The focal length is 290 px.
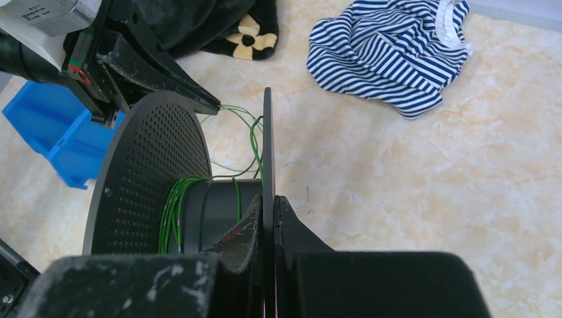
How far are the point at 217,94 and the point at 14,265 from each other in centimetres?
47.7

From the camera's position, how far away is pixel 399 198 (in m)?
0.402

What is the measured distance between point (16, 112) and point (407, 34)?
0.641 meters

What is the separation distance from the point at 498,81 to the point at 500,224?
206 millimetres

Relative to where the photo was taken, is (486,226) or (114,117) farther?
(486,226)

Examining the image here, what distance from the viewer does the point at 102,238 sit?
0.110 metres

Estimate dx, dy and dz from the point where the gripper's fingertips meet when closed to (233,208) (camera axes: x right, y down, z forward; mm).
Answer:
(-23, 7, 16)

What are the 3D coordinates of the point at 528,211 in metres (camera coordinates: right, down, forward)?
(0.318, 0.064, 0.364)

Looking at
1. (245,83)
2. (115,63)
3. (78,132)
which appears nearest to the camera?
(115,63)

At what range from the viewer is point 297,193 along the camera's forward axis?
43.7cm

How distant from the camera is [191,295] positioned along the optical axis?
0.100 ft

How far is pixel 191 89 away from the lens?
0.256 m

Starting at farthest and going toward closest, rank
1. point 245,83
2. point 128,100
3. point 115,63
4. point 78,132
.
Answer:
point 245,83 > point 78,132 > point 128,100 > point 115,63

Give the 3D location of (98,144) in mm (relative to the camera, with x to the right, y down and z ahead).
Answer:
(-304, -27, 472)

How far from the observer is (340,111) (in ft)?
1.492

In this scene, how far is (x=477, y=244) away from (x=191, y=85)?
15.51 inches

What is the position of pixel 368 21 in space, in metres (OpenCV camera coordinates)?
(0.139, -0.221, 0.451)

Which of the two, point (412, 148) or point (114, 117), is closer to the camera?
point (114, 117)

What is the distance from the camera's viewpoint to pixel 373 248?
393 millimetres

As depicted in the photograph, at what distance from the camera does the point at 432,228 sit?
383mm

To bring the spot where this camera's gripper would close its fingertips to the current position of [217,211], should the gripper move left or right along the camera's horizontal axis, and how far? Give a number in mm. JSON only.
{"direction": "left", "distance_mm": 33}

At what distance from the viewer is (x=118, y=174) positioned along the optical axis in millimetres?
123

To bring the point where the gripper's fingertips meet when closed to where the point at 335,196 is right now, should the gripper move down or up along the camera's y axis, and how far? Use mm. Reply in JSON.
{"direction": "down", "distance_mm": 32}

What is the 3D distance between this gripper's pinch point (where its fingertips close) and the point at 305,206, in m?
0.287

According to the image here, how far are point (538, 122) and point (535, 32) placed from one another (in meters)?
0.143

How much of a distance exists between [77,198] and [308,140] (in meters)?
0.439

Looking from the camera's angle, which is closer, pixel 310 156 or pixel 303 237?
pixel 303 237
